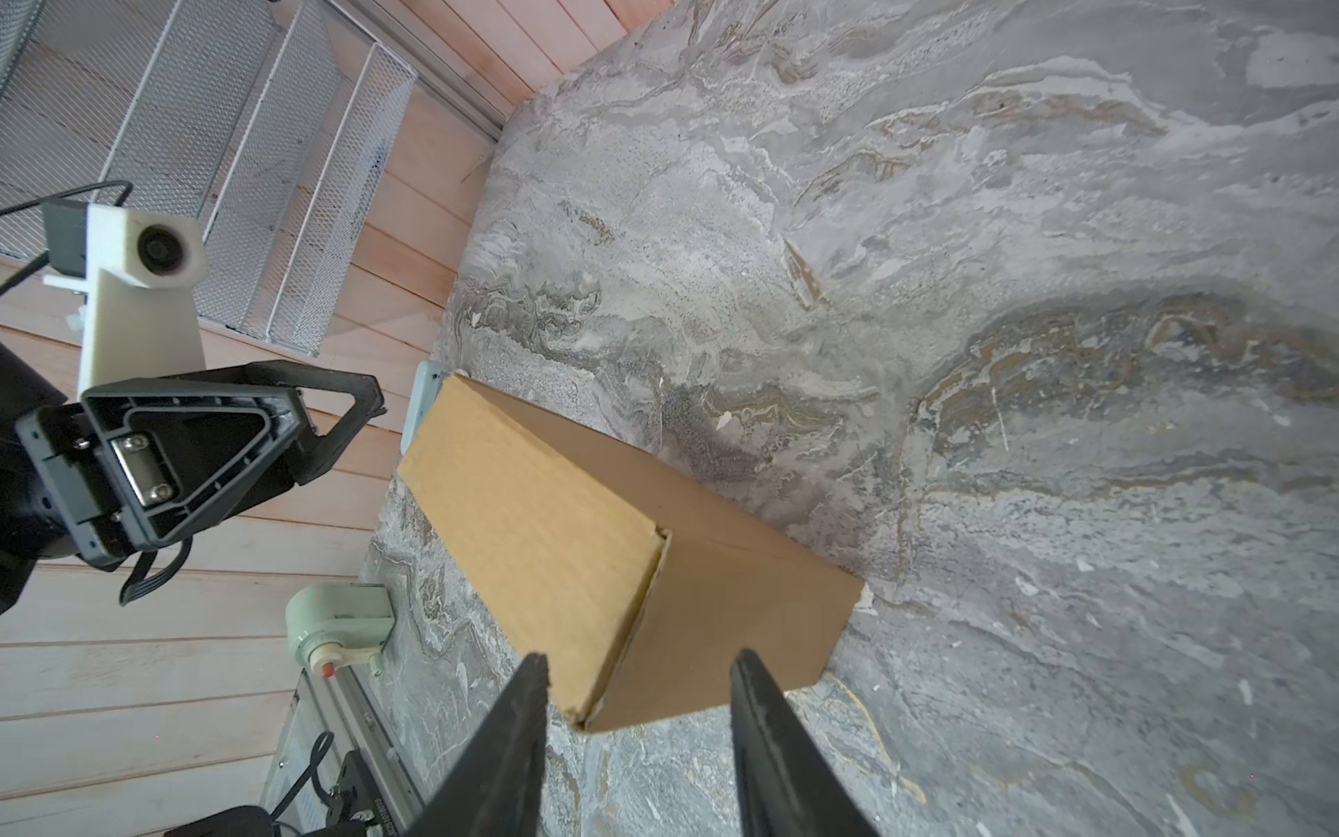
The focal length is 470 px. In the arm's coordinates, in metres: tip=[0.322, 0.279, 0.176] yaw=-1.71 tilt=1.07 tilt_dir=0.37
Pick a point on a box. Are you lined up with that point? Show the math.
Box: at (625, 573)
Going straight down, the gripper lands at: (885, 654)
Error right in the picture: about -0.016 m
Error up in the picture: about 0.021 m
Picture right, in the arm's axes = (cos(yaw), sin(yaw)) = (cos(-1.71), sin(-1.71)) = (-0.139, -0.990)
Picture up, in the arm's axes = (-sin(yaw), cos(yaw)) = (0.990, -0.139)
Move = error right * picture right + error up * picture up = -0.016 * (-0.139, -0.990) + 0.021 * (0.990, -0.139) = (0.023, 0.013) m
Target = tip + move = (0.322, 0.279) + (0.023, 0.013) = (0.345, 0.292) m
Distance to move = sqrt(0.023^2 + 0.013^2) = 0.026 m
Lined up (within 0.02 m)? 0.026 >= 0.02, so no
